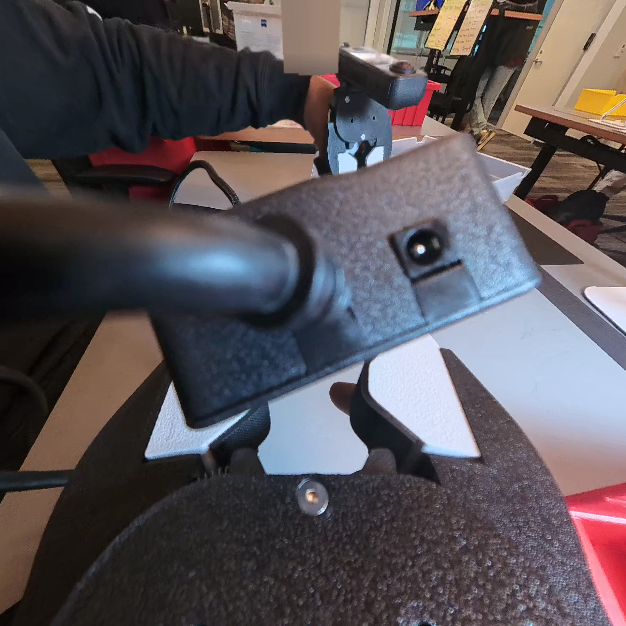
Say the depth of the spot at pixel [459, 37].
Maybe 2064 millimetres.
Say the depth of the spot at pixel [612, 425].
Maybe 240 millimetres.
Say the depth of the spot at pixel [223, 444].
Maybe 64 millimetres.
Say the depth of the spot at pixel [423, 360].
Maybe 86 millimetres.
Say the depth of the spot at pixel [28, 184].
Maybe 285 millimetres.
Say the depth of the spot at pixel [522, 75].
Maybe 4201 millimetres.
